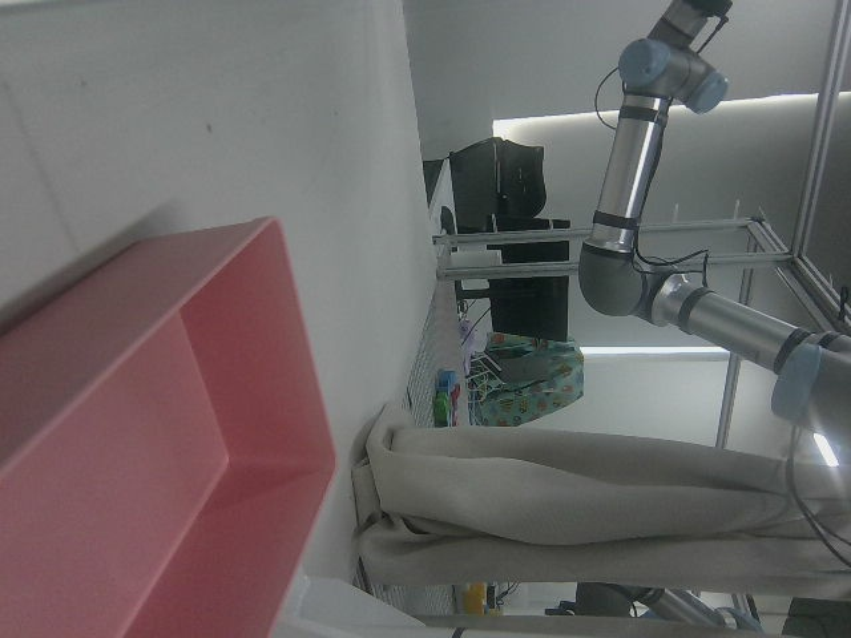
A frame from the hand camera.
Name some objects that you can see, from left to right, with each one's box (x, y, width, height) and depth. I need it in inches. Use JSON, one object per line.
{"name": "pink plastic box", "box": [0, 219, 334, 419], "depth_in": 18.4}
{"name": "beige cloth", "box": [354, 407, 497, 191], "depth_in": 34.1}

